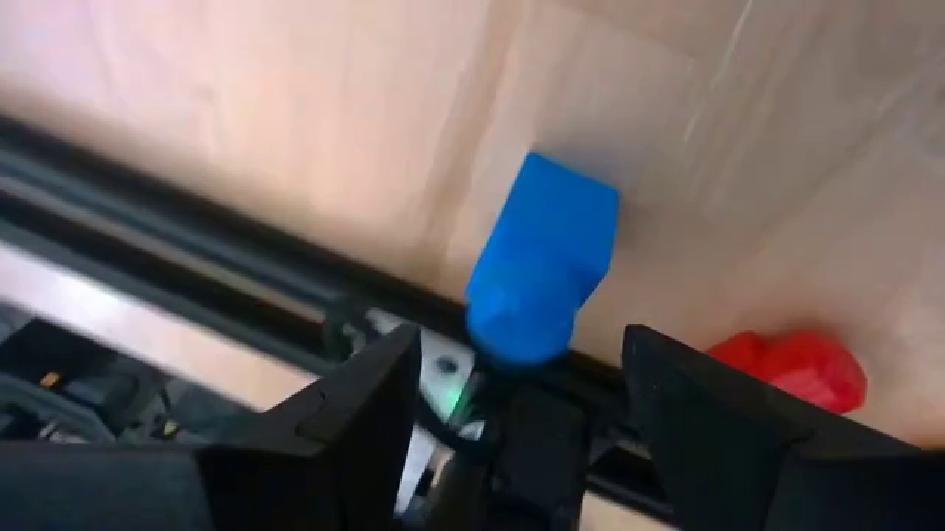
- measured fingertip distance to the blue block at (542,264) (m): 0.021
